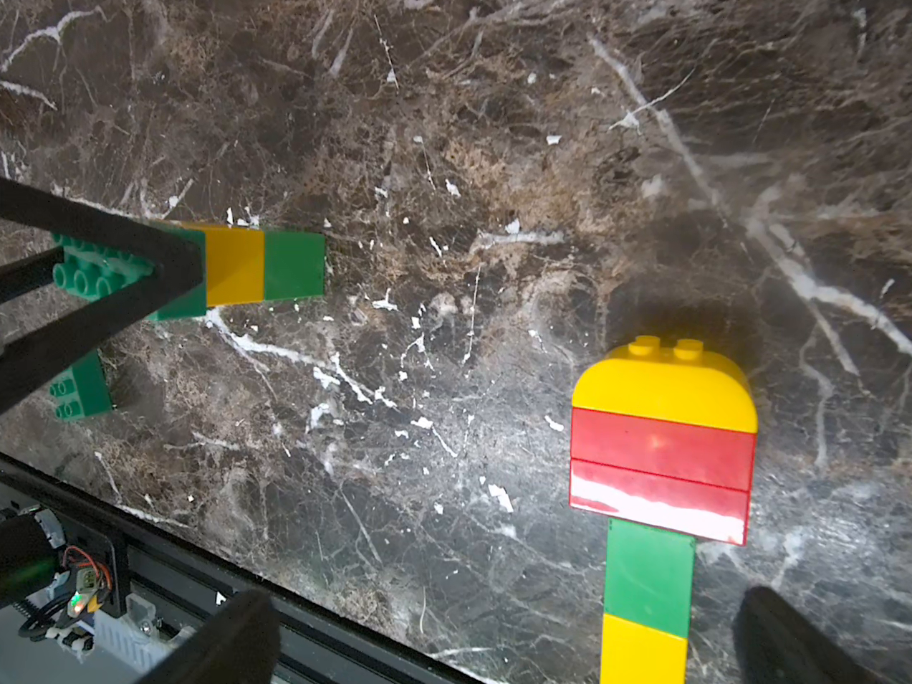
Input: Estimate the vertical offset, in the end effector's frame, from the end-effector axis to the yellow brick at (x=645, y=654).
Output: Go 9.7 cm down.
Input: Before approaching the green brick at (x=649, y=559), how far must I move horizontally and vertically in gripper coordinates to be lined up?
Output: It's 5.2 cm right and 6.2 cm down in the gripper's frame.
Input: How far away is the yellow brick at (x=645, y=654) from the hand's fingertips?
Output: Estimated at 12.3 cm.
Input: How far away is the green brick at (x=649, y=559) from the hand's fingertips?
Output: Estimated at 10.4 cm.
